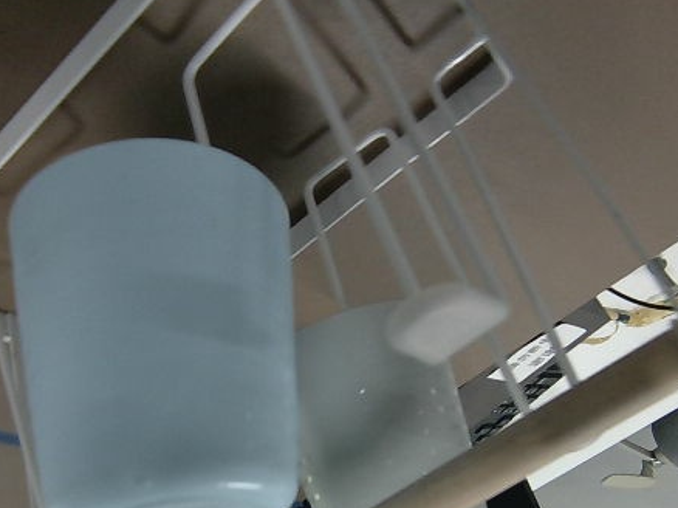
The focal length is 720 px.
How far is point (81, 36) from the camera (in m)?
0.23
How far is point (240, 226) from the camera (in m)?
0.17
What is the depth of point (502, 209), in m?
0.38
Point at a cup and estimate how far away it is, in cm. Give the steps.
Location: (150, 251)
Edges: (23, 354), (292, 340)
Size in the image = √((292 − 23)² + (354 − 340)²) = 269 px
True size ≈ 6.4 cm
Depth = focal length × true size / size in the image = 720 × 6.4 / 269 = 17.1 cm
